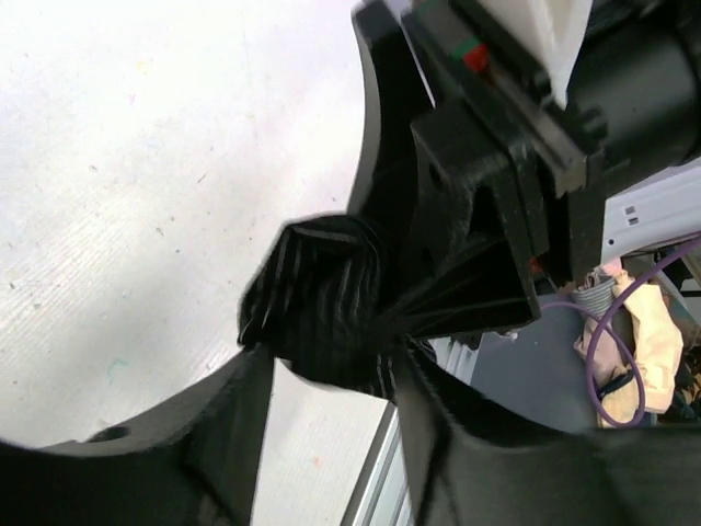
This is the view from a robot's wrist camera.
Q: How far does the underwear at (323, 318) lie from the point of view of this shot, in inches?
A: 5.4in
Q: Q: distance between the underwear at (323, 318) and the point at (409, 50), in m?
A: 0.082m
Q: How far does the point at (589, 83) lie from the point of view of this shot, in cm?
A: 10.6cm
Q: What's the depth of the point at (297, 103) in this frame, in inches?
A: 18.3in
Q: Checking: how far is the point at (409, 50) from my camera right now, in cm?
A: 11.7cm
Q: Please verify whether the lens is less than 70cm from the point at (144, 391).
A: Yep
